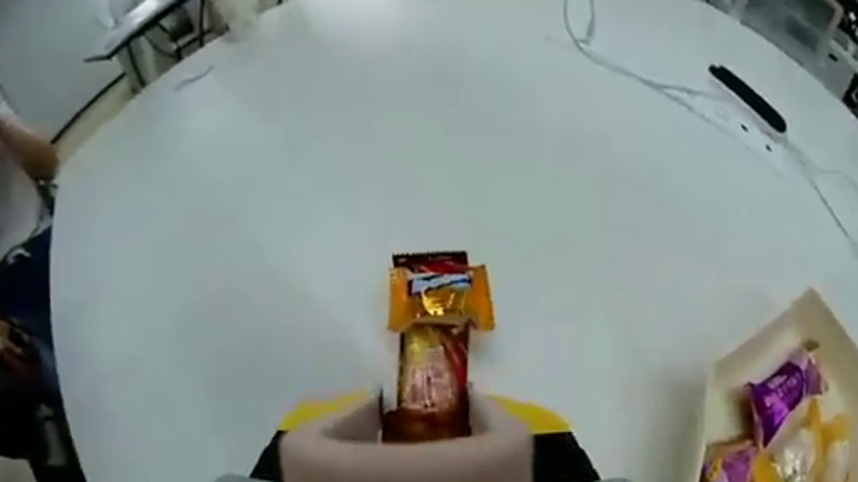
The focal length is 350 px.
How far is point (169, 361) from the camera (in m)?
0.161
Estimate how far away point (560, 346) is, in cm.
15.3
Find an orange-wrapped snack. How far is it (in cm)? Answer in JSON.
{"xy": [436, 289], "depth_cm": 13.5}
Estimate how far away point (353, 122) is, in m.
0.257
